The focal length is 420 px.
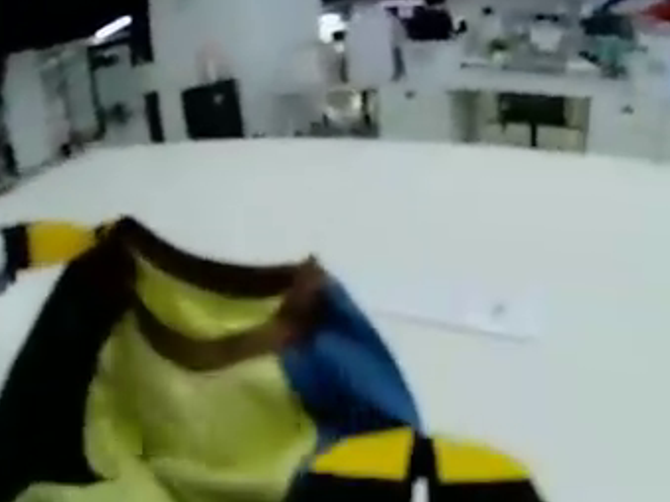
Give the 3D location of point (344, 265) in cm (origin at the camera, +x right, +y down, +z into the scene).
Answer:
(1.1, 1.7, 47.3)

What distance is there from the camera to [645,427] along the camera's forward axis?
0.21m

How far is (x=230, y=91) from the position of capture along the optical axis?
2326 mm

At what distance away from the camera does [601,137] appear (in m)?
1.71

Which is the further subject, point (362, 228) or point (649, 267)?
point (362, 228)

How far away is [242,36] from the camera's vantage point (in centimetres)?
224.8

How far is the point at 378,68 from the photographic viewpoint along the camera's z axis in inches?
83.45

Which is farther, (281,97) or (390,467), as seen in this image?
(281,97)

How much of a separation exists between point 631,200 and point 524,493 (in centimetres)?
64.1

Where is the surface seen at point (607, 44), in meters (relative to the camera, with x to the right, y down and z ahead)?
(3.443, -2.740, 4.052)

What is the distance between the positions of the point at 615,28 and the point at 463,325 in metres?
5.90

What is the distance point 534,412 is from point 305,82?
2.42 m

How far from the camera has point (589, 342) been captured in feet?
0.98

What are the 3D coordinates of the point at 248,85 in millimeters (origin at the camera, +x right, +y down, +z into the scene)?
(-570, -1006, 2399)

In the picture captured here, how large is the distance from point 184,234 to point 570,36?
5669 mm

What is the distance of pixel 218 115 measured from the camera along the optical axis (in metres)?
2.36

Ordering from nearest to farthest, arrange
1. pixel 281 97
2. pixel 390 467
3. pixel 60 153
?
pixel 390 467, pixel 281 97, pixel 60 153

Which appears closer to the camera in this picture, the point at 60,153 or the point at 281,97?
the point at 281,97

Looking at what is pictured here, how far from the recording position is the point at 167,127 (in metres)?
2.74

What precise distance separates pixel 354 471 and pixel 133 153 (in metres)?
1.49

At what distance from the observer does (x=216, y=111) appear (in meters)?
2.35

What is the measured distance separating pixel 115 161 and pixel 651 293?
4.856ft

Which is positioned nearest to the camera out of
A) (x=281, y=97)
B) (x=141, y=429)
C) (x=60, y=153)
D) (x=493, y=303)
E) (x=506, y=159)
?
(x=141, y=429)
